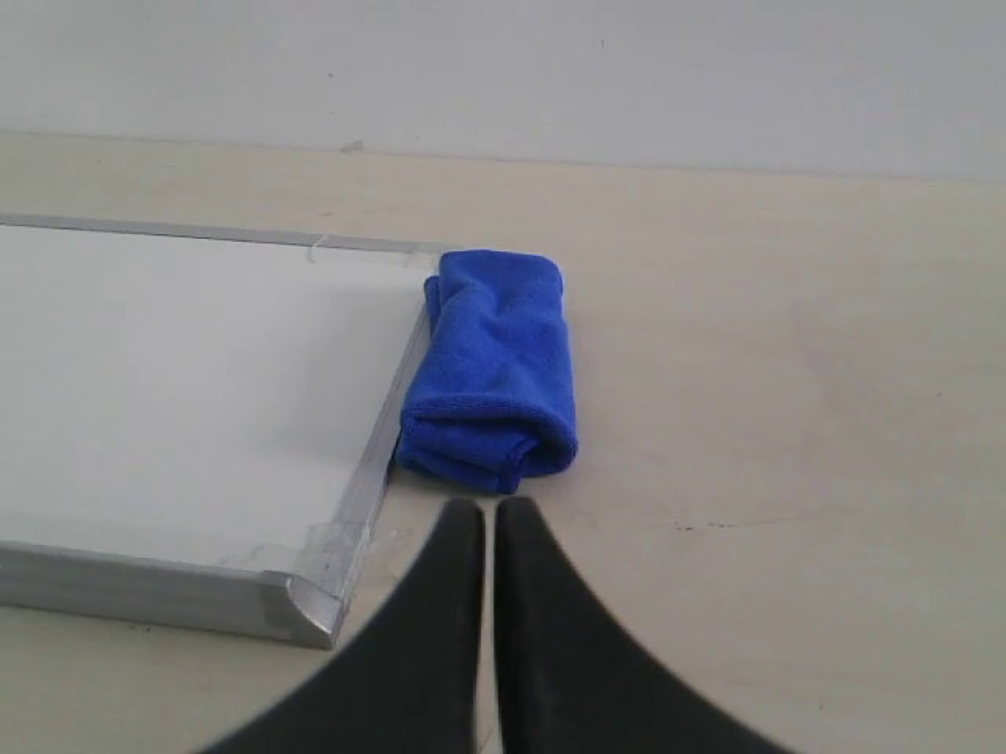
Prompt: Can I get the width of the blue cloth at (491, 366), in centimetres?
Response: Roughly 7.4 cm

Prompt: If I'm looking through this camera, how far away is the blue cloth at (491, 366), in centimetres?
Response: Roughly 37.5 cm

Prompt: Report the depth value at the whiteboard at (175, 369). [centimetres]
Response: Roughly 42.6 cm

